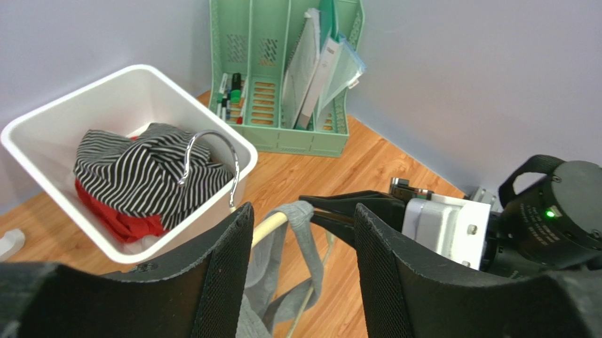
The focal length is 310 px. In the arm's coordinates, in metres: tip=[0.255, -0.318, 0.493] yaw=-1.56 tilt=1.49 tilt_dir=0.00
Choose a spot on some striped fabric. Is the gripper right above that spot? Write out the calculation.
Striped fabric: pixel (128, 170)
Spot straight below the gripper: (265, 336)
Error right in the picture ≈ -0.234 m
Error up in the picture ≈ 0.198 m
Picture right, in the arm's axes = (cos(yaw), sin(yaw)) = (cos(-1.56), sin(-1.56)) = (0.011, -1.000)
Picture up, in the arm's axes = (-sin(yaw), cos(yaw)) = (1.000, 0.011)
Move = error right × picture right + error up × picture up = -0.234 × (0.011, -1.000) + 0.198 × (1.000, 0.011) = (0.195, 0.236) m
Target = tip + move = (0.255, -0.318) + (0.195, 0.236) = (0.450, -0.082) m
Length of the move = √(0.195² + 0.236²) = 0.306 m
Lined up (within 0.02 m)? 0.306 ≥ 0.02, so no
